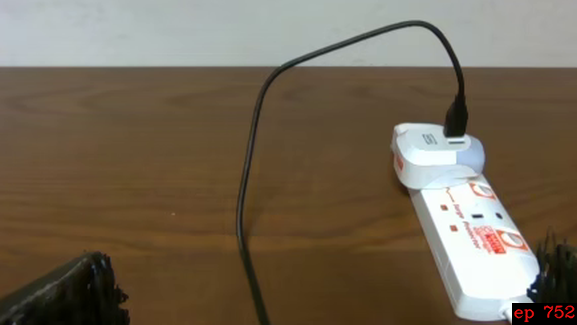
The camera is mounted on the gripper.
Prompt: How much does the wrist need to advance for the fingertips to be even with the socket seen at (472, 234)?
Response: 17.8cm

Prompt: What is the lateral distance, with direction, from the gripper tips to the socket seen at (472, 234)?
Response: 10.8cm to the right

